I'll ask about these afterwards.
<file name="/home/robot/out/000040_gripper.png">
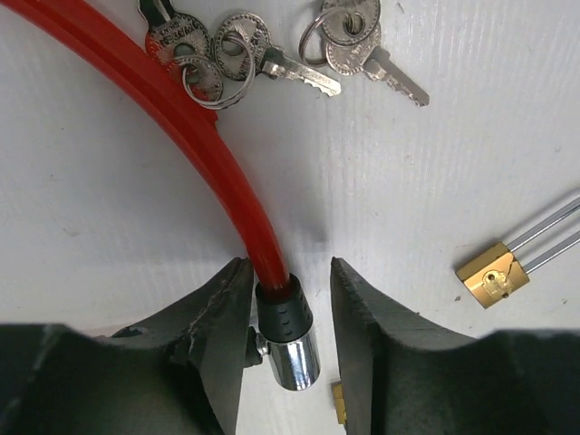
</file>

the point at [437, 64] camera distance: 4.7 inches.
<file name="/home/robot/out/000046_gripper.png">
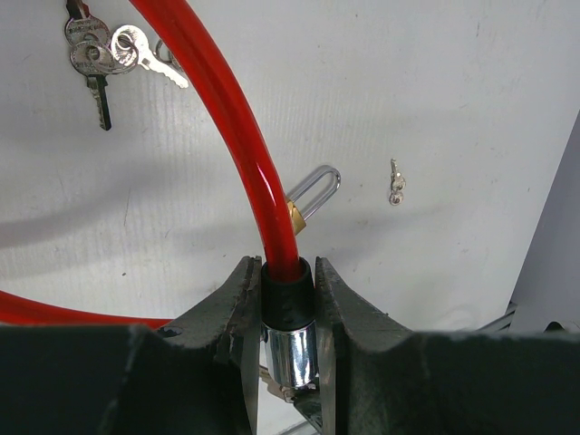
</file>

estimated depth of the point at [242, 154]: 4.5 inches.
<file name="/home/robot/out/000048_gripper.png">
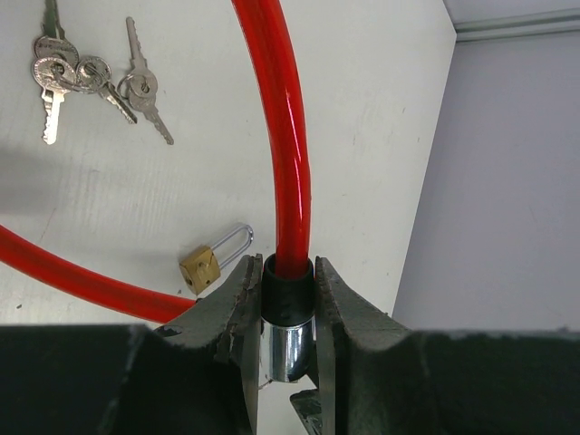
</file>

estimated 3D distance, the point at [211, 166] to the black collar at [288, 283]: 6.9 inches.
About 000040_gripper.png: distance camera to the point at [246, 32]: 4.1 inches.
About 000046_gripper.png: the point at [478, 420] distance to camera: 1.1 inches.
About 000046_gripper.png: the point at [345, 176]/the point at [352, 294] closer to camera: The point at [352, 294].
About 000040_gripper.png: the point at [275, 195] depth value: 5.5 inches.
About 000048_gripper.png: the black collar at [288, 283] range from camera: 4.8 inches.
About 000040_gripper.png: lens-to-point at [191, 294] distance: 3.9 inches.
